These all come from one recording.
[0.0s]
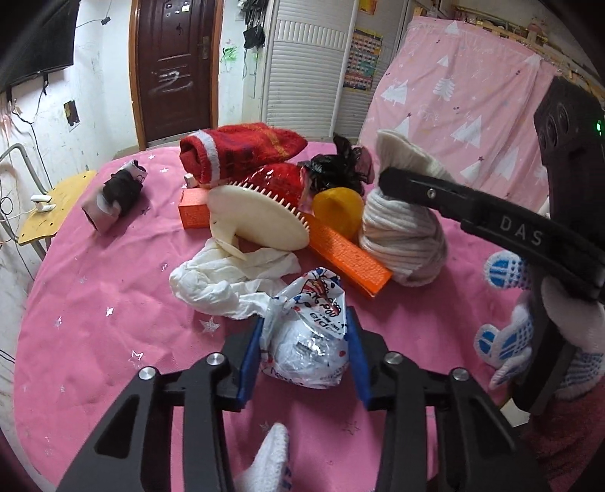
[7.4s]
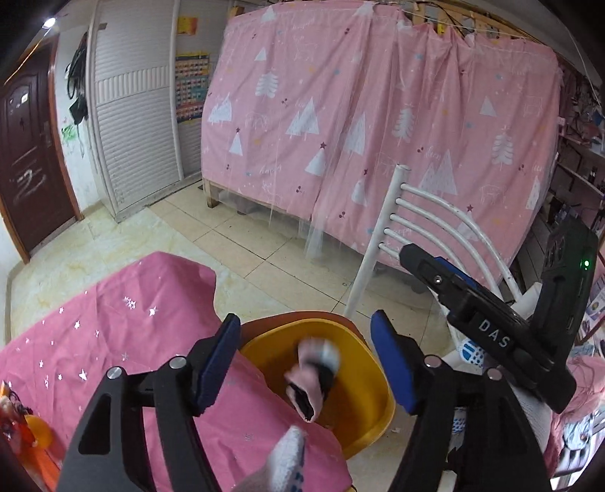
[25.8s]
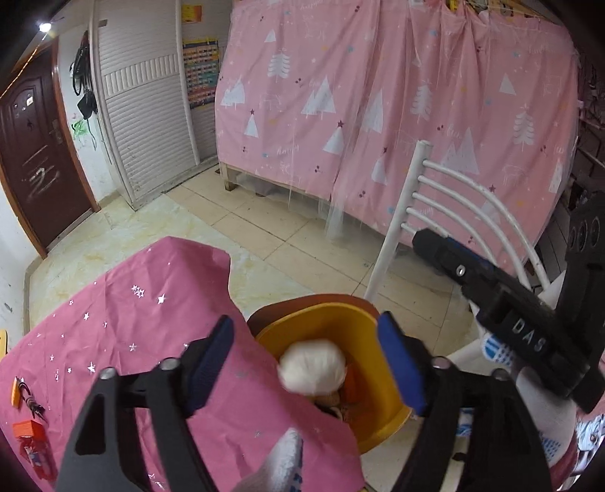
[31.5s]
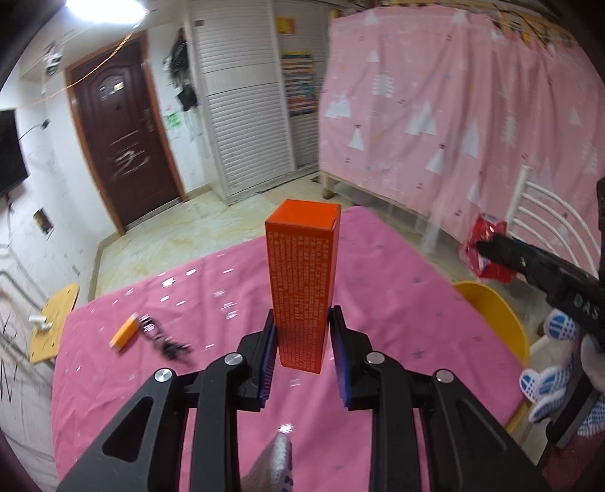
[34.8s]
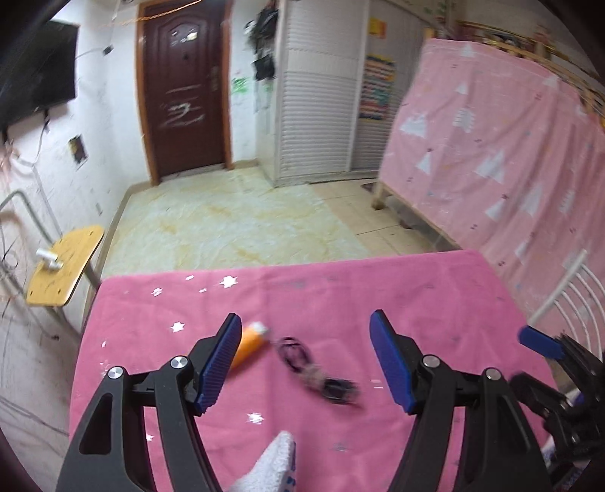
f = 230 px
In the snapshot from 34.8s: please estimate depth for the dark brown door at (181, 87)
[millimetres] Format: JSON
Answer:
{"estimate_mm": 1529}
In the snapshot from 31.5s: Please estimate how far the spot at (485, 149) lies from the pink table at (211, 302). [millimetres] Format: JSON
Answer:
{"estimate_mm": 1252}
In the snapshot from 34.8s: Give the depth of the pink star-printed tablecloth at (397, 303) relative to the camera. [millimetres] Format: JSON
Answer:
{"estimate_mm": 241}
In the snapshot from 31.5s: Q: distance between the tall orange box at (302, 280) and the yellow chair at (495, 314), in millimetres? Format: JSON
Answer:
{"estimate_mm": 467}
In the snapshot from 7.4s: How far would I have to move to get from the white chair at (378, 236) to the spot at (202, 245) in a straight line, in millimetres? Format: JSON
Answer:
{"estimate_mm": 1250}
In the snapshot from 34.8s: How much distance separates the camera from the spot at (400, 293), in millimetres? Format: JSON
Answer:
{"estimate_mm": 253}
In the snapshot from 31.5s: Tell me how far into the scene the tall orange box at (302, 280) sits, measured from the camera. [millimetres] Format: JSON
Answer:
{"estimate_mm": 85}
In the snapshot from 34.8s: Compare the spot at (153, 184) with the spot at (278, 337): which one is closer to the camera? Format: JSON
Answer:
{"estimate": "spot at (278, 337)"}
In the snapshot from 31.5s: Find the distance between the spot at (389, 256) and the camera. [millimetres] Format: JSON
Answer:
{"estimate_mm": 288}
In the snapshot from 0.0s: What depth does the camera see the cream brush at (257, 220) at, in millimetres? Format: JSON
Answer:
{"estimate_mm": 134}
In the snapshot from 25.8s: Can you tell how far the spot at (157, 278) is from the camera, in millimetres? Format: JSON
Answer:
{"estimate_mm": 243}
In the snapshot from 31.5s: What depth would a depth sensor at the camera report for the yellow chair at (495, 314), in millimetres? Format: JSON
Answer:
{"estimate_mm": 335}
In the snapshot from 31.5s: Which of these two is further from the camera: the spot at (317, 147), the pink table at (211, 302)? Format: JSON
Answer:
{"estimate": "spot at (317, 147)"}
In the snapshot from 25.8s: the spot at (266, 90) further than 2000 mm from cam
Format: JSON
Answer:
{"estimate": false}
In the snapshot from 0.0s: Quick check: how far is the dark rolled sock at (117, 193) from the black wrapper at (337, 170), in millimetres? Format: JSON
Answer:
{"estimate_mm": 208}
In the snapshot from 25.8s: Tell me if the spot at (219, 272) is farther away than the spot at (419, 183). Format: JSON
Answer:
{"estimate": false}
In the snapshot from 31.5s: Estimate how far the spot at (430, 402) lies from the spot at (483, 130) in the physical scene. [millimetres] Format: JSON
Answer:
{"estimate_mm": 1258}
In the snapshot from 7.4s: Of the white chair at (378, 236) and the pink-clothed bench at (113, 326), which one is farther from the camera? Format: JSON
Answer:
{"estimate": "white chair"}
